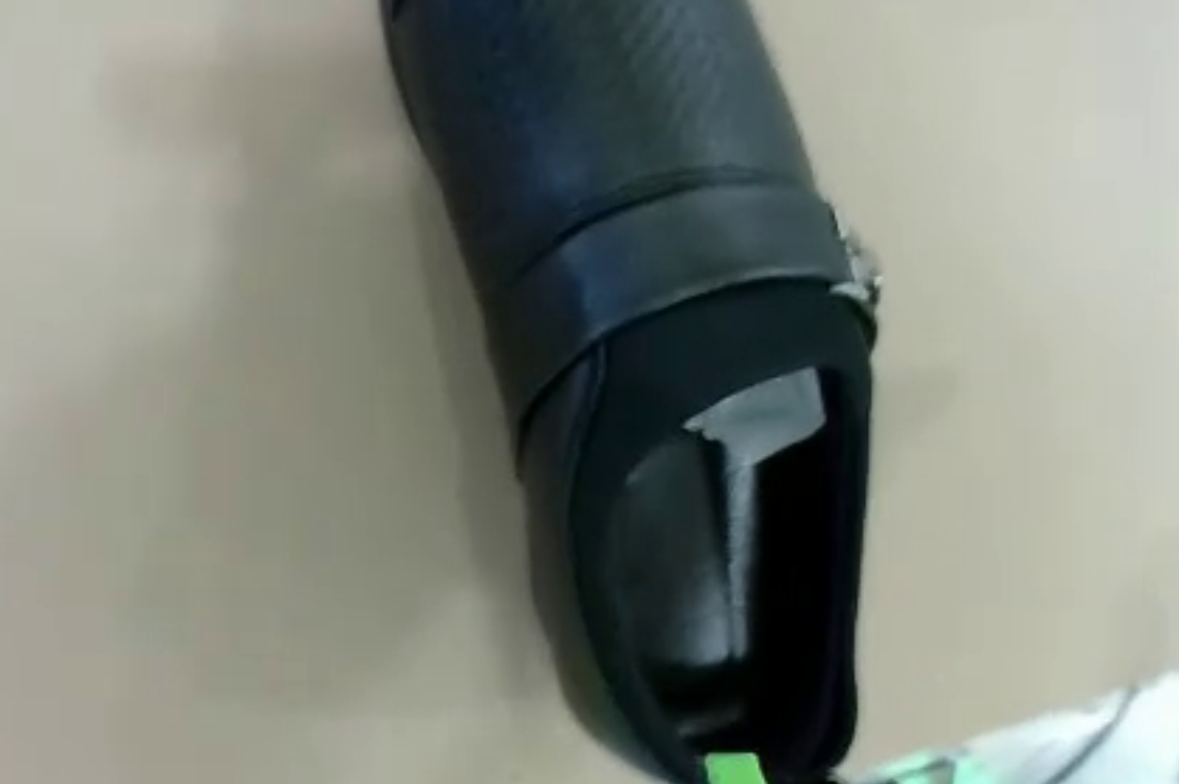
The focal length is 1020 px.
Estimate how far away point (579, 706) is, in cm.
22.9
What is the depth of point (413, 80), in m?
0.211
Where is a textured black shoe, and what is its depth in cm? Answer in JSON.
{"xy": [675, 291], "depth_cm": 17.4}
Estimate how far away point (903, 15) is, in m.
0.254
